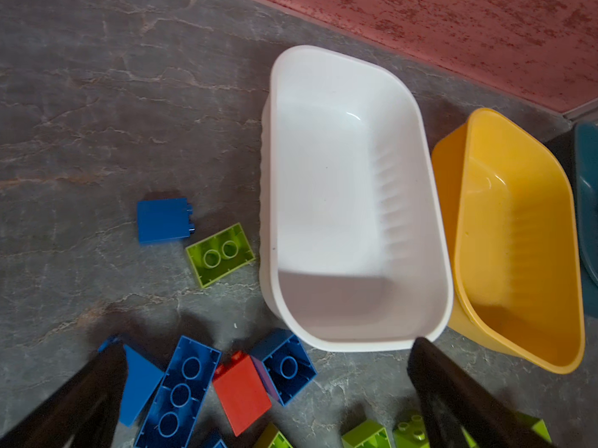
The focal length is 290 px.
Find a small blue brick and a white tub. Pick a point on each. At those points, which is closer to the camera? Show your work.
Small blue brick: at (162, 216), depth ≈ 23.0 cm
White tub: at (354, 264), depth ≈ 28.8 cm
Compare the depths: 23.0 < 28.8
Closer to the camera: small blue brick
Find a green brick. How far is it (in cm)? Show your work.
Pixel: (222, 253)
Edges: (193, 268), (248, 242)
Size in pixels = √((248 − 193)² + (268 − 242)²) = 61 px
Actual size ≈ 4.8 cm
Depth = focal length × actual size ÷ size in pixels = 290 × 4.8 ÷ 61 = 22.8 cm
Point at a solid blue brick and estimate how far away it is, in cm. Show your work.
Pixel: (284, 366)
Edges: (262, 381), (304, 349)
Size in pixels = √((304 − 262)² + (381 − 349)²) = 53 px
Actual size ≈ 3.6 cm
Depth = focal length × actual size ÷ size in pixels = 290 × 3.6 ÷ 53 = 19.7 cm
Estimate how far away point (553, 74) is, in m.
0.485
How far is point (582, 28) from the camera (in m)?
0.402
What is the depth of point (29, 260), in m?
0.206
